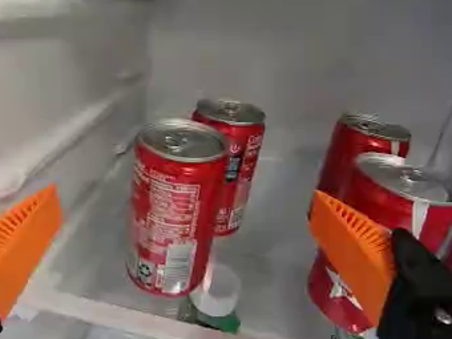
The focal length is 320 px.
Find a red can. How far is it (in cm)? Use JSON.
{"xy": [181, 153], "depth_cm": 17.5}
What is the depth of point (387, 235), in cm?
13.6
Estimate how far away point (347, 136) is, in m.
0.255
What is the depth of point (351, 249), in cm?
14.1
